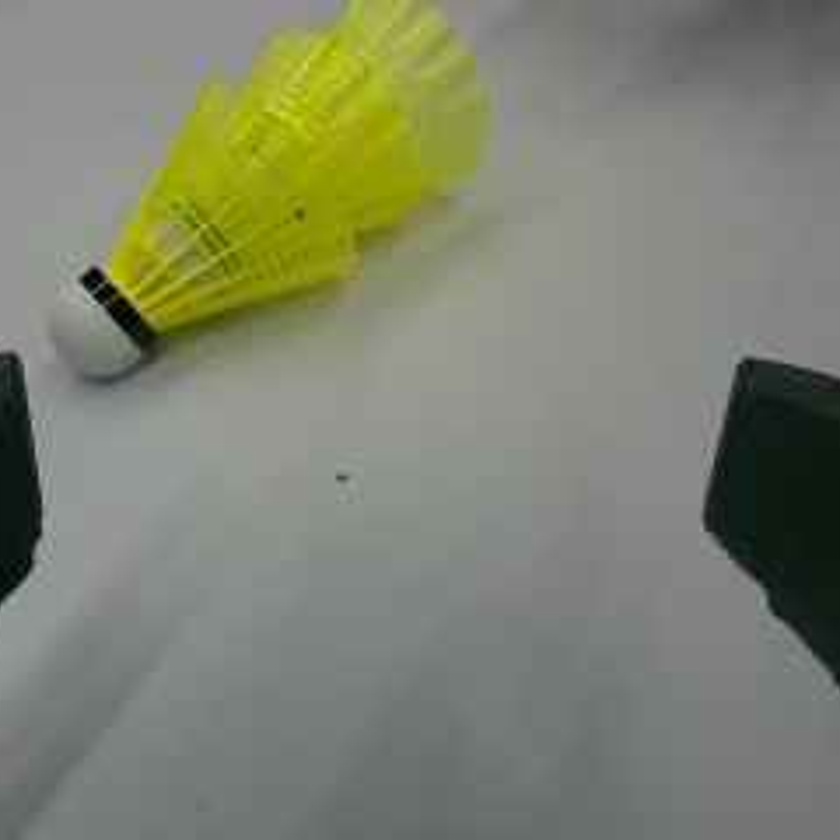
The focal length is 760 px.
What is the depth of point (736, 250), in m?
0.222
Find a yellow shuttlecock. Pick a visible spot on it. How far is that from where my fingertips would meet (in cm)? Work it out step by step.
Where the fingertips would meet: pixel (390, 433), depth ≈ 11.2 cm
Yellow shuttlecock: pixel (309, 155), depth ≈ 20.9 cm
Ahead = object depth − fingertip depth = 20.9 − 11.2 = 9.7 cm
Right of the fingertips ≈ -1.3 cm
Down from the fingertips ≈ -7.5 cm
Total distance = √(ahead² + right² + down²) = √(9.7² + (-1.3)² + (-7.5)²) = 12.3 cm
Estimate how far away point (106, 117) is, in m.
0.331
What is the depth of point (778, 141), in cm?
25.9
